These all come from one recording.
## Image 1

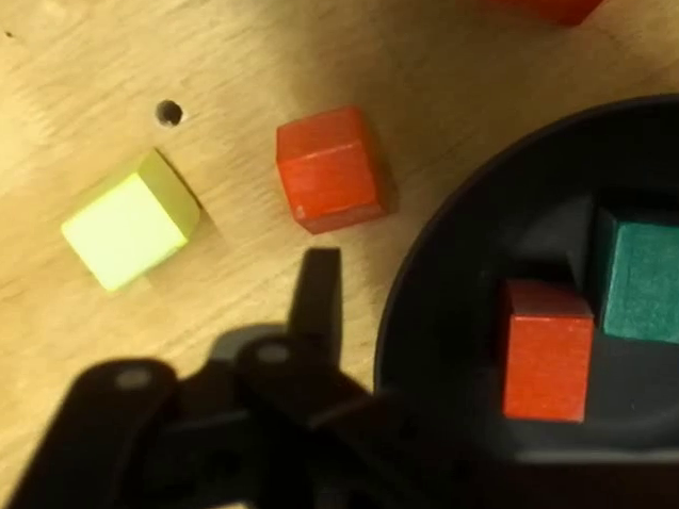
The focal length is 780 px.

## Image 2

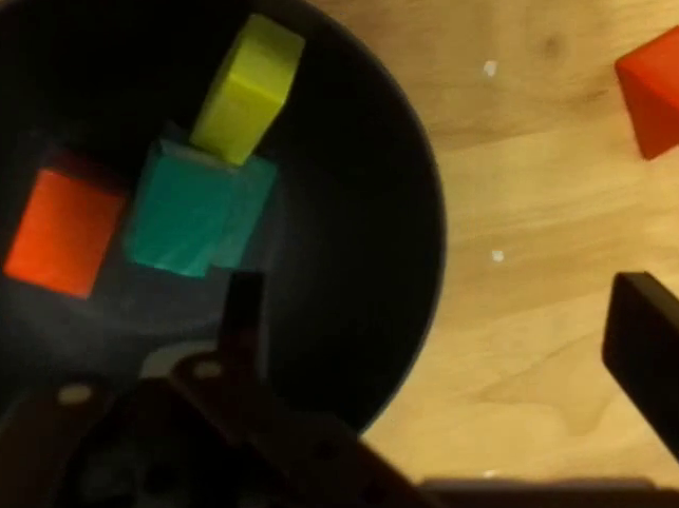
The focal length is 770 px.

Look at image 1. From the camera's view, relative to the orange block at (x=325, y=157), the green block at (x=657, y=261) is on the right.
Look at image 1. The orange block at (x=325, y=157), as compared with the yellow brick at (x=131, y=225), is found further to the right in the image.
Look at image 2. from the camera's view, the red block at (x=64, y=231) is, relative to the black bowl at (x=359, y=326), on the left.
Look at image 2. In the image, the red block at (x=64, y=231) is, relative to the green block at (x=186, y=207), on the left.
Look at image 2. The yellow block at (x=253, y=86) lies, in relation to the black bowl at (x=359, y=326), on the left side of it in the image.
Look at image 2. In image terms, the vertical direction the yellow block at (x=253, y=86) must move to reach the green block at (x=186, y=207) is down.
